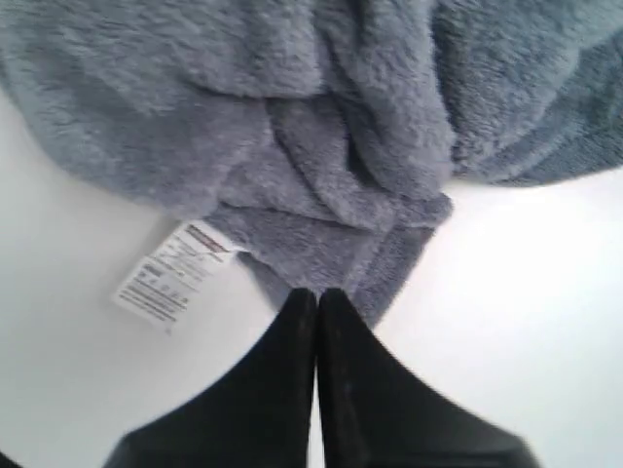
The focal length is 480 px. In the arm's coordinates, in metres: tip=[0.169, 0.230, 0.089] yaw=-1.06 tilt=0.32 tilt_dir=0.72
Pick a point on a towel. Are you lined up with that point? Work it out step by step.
Towel: pixel (308, 126)
Spot straight below the gripper: (324, 284)
Gap right in the image ≈ -0.008 m
Gap up in the image ≈ 0.066 m
Image right, in the arm's axes = (cos(yaw), sin(yaw)) = (cos(-1.06), sin(-1.06)) = (0.489, -0.872)
Image up, in the arm's axes = (-sin(yaw), cos(yaw)) = (0.872, 0.489)
Move = gap right · image right + gap up · image up = -0.008 · (0.489, -0.872) + 0.066 · (0.872, 0.489) = (0.054, 0.039) m
Target = tip + move = (0.169, 0.230) + (0.054, 0.039) = (0.223, 0.269) m
Distance to move = √(0.054² + 0.039²) = 0.067 m
Lined up (within 0.02 m)? 0.067 ≥ 0.02, so no
